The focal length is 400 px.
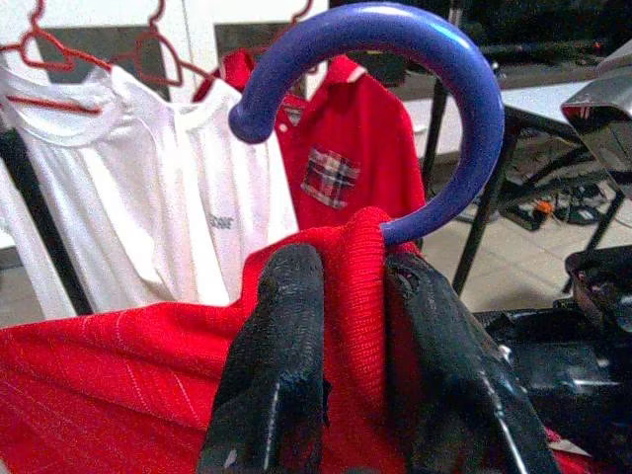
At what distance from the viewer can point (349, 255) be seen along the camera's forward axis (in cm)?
8.1

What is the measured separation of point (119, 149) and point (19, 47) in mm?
156

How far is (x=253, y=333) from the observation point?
0.067 metres

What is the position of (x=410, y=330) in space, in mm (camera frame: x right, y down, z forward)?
(15, 15, 66)

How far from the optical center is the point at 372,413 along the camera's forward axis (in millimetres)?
73

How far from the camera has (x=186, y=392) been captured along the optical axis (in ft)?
0.415

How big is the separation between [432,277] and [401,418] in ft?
0.082

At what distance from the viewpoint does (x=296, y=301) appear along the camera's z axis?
6.9cm

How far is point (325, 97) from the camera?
60.7 centimetres

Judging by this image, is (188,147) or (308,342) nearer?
(308,342)

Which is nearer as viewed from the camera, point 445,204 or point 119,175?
point 445,204

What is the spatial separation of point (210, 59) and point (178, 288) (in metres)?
0.657

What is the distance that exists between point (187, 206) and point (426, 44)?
44.7 cm

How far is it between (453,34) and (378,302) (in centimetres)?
5.2

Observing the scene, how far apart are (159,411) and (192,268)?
39.5 cm

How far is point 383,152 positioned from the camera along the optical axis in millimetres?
636

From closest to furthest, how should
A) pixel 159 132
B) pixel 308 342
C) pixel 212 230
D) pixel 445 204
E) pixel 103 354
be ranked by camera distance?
pixel 308 342
pixel 445 204
pixel 103 354
pixel 159 132
pixel 212 230

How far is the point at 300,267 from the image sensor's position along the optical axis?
3.01 inches

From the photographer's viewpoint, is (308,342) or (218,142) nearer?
(308,342)

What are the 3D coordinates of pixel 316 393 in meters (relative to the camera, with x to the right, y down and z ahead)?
(-0.001, 0.024, 0.060)

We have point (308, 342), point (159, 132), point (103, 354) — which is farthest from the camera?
point (159, 132)

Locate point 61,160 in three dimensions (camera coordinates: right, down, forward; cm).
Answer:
(-33.7, -10.0, 51.3)

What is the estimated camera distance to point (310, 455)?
0.060 meters
